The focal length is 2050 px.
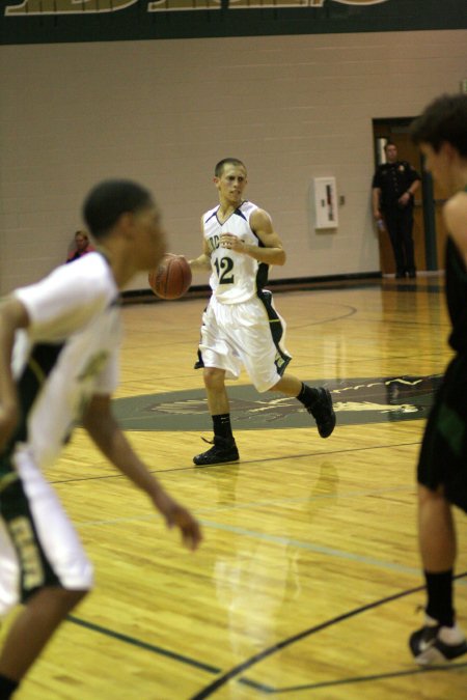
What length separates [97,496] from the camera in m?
10.5

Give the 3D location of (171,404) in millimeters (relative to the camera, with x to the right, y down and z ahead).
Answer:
(-464, 413, 15374)

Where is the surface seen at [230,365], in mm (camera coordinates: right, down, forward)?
(-15, 89, 11711)

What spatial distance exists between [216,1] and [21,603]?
28069 millimetres

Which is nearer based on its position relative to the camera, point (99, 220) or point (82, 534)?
point (99, 220)

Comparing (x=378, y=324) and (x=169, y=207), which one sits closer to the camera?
(x=378, y=324)

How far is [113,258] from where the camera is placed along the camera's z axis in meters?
5.06

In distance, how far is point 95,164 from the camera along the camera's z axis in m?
31.4

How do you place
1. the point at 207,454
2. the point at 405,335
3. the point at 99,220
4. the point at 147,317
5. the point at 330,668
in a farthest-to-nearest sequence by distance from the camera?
1. the point at 147,317
2. the point at 405,335
3. the point at 207,454
4. the point at 330,668
5. the point at 99,220

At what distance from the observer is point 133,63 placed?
3138 centimetres

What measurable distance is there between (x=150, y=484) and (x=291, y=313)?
21.7 meters

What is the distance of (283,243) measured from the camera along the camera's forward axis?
3330 cm

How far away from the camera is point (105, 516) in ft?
31.8

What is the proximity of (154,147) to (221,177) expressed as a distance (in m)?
20.3

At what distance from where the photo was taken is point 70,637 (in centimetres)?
676

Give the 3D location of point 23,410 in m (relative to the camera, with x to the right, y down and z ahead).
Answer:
(-0.50, 0.14, 4.87)

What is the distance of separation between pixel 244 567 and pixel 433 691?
7.95 feet

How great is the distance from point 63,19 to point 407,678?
83.8ft

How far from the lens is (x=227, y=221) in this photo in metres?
11.9

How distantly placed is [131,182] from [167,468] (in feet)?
21.6

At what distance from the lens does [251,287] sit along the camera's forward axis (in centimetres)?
1189

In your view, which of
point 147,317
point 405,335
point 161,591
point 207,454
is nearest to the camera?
point 161,591

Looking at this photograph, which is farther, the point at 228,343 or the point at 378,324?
the point at 378,324
